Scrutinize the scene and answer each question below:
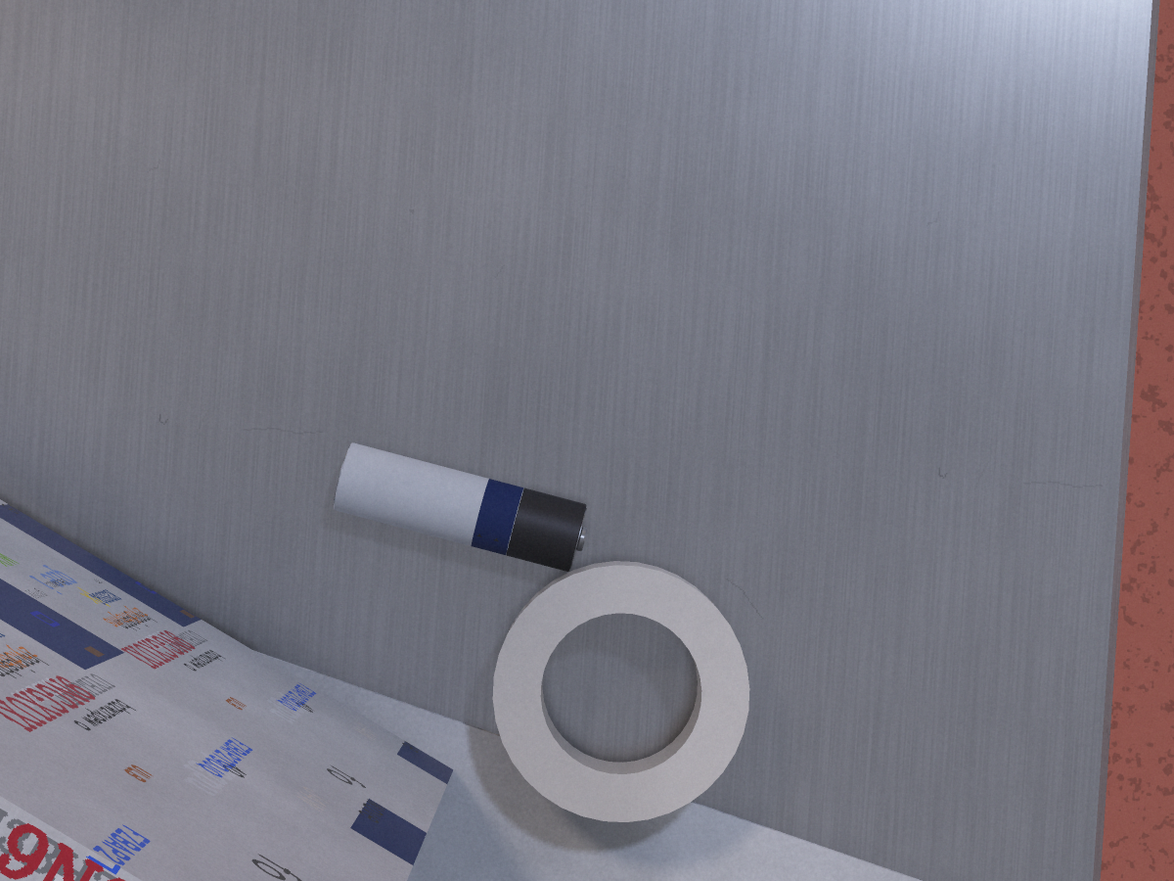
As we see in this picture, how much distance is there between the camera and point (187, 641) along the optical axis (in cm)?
47.1

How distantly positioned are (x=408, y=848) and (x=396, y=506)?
11.0 centimetres

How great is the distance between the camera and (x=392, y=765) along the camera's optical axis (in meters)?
0.47

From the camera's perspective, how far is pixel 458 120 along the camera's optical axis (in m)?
0.51

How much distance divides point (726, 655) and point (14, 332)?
0.16m

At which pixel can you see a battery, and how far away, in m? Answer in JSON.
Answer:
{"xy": [460, 507], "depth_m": 0.496}

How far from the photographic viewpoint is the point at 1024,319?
1.676ft

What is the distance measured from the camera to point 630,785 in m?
0.49

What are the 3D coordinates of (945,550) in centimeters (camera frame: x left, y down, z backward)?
(-7.4, 2.3, -51.1)

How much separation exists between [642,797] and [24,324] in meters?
0.16

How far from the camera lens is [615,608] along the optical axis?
19.27 inches

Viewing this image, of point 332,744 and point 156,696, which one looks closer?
point 156,696

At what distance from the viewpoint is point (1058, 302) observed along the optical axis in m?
0.51

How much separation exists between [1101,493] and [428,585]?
0.14 meters

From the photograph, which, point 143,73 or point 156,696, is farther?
point 143,73

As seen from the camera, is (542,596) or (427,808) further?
(542,596)

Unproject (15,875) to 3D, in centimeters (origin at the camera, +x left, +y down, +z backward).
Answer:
(6.7, 5.1, -29.0)

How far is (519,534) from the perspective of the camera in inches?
19.55
